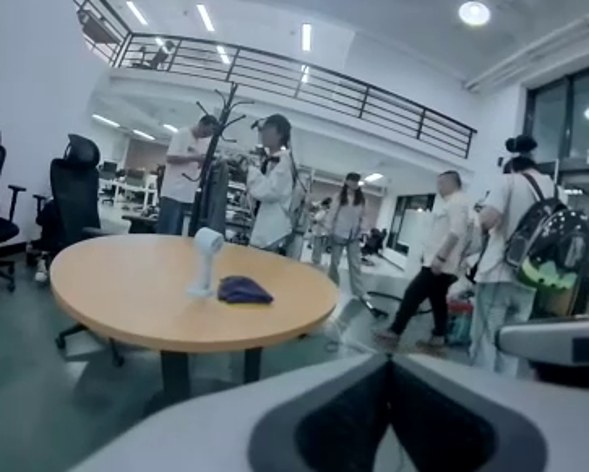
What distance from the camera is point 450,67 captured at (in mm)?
3581

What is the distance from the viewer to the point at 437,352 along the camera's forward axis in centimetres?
163.9

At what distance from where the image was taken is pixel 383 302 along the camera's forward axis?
2.899m

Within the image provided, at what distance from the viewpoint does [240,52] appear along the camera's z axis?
12.700 ft

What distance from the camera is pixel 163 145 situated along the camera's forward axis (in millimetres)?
6165

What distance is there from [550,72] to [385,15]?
2968 mm

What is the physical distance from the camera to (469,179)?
3.783 metres

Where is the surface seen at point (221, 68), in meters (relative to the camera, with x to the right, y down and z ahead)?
(-1.450, -2.894, 4.008)

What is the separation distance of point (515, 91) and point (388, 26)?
2.606m

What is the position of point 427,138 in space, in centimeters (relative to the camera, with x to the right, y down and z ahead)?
(237.5, -187.3, 388.8)

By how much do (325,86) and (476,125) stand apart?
312.9 centimetres

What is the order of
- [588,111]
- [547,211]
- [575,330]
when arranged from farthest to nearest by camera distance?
[588,111]
[547,211]
[575,330]

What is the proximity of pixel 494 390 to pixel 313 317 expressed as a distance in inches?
23.61

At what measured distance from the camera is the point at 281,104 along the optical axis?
3.607 metres

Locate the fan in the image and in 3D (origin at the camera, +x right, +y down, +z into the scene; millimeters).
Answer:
[206, 260], at (-215, 58, 616)

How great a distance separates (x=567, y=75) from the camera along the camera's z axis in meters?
1.749

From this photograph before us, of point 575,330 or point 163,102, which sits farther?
point 163,102
